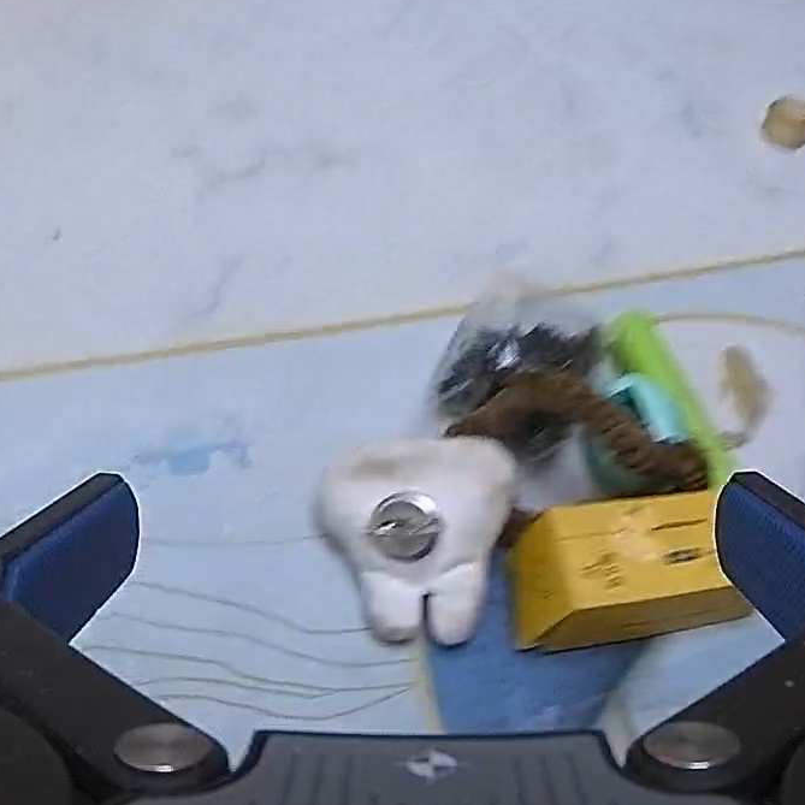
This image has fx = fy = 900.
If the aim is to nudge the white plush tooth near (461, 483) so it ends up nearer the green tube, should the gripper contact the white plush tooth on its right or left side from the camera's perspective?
left
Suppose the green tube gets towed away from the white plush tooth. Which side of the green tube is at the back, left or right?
left
